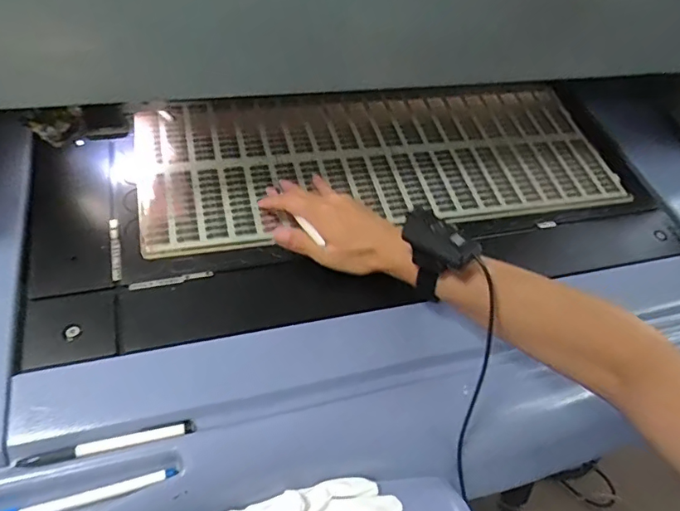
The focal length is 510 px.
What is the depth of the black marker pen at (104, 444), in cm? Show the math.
Opposite edges: (15, 464), (195, 425)
Physical size across the view: about 15.1 cm
Apparent size = sqrt((195 - 15)^2 + (464 - 425)^2) = 184 px
Distance = focal length * physical size / apparent size = 510 * 15.1 / 184 = 41.9 cm
